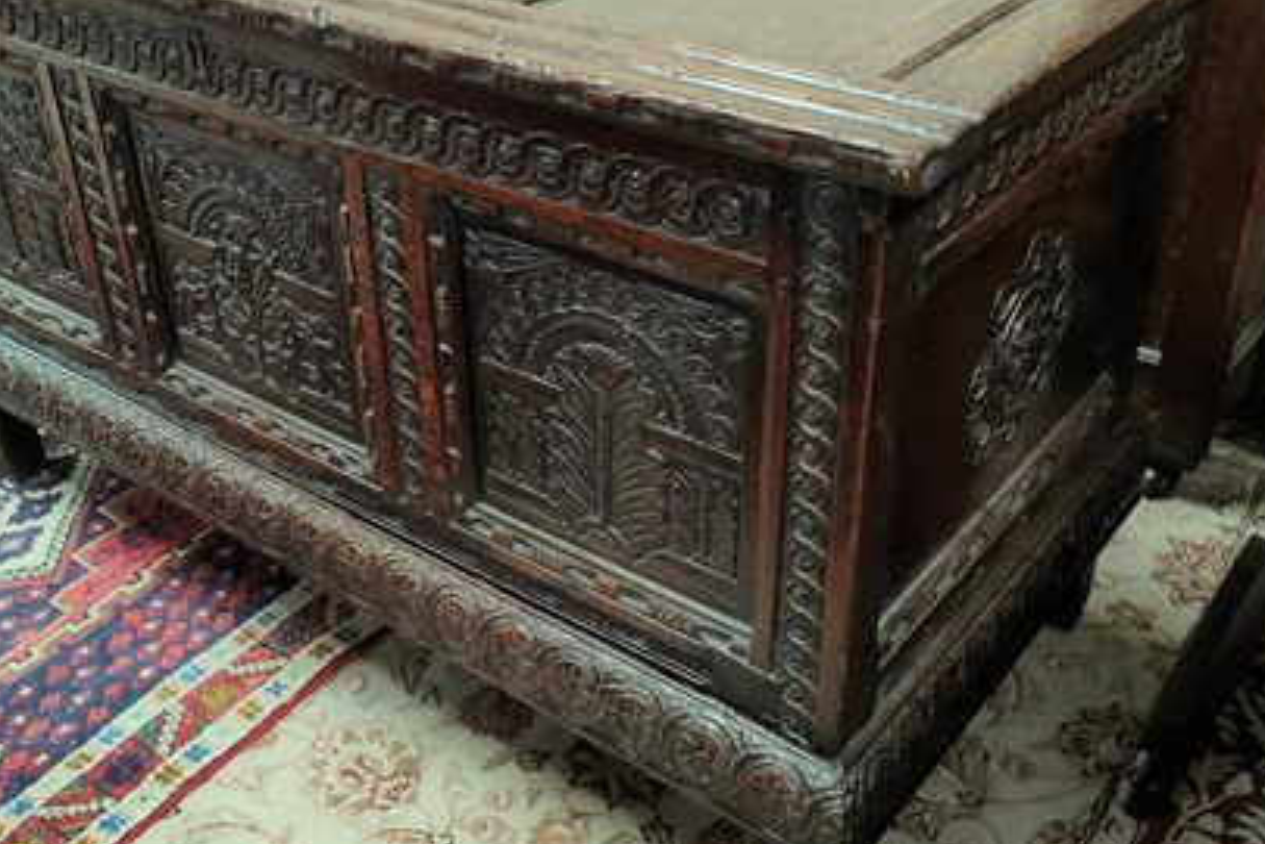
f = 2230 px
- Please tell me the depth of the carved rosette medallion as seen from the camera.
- 185 centimeters.
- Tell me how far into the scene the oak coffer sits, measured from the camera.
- 178 centimeters.
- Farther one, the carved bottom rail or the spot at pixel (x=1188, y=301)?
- The spot at pixel (x=1188, y=301).
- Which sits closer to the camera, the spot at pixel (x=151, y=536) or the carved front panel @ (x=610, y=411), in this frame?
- The carved front panel @ (x=610, y=411).
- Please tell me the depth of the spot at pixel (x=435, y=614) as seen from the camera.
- 204 centimeters.
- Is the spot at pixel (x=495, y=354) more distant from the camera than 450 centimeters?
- No.
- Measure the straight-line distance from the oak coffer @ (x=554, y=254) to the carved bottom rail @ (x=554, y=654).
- 38 centimeters.
